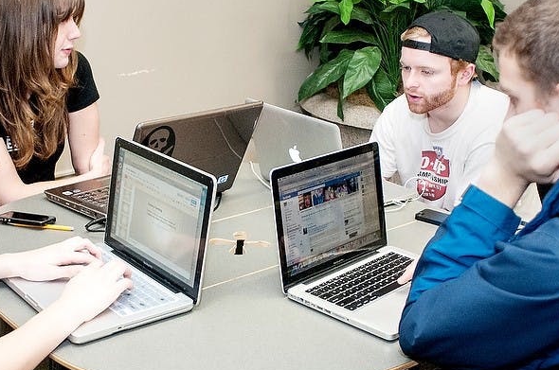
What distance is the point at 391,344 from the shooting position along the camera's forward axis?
1444 mm

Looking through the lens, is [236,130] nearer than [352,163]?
No

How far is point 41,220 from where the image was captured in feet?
6.51

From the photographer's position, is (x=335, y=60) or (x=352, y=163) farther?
(x=335, y=60)

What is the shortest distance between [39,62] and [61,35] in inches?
4.5

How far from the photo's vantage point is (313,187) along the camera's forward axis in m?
1.62

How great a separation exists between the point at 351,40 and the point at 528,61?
2.87 m

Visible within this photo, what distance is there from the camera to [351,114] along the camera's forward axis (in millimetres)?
4207

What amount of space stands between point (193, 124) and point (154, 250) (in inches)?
20.1

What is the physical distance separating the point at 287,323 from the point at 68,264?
493mm

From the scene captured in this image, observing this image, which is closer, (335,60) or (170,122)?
(170,122)

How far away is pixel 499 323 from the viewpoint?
3.75 ft

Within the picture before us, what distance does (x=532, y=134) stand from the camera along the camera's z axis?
1.31 m

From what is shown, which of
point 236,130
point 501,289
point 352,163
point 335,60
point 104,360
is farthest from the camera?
point 335,60

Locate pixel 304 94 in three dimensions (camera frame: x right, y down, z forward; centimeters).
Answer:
(14, -50, 432)

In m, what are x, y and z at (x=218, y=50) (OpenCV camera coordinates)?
(-0.32, -0.70, 4.04)

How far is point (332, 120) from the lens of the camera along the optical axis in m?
4.23

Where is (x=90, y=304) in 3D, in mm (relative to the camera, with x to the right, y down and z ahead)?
(-352, 222, 1406)

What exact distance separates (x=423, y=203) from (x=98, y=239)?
3.14 feet

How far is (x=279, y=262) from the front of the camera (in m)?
1.66

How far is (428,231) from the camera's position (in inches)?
80.0

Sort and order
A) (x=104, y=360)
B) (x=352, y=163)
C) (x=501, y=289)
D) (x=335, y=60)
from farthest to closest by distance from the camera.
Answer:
1. (x=335, y=60)
2. (x=352, y=163)
3. (x=104, y=360)
4. (x=501, y=289)

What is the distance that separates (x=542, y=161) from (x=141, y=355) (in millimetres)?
759
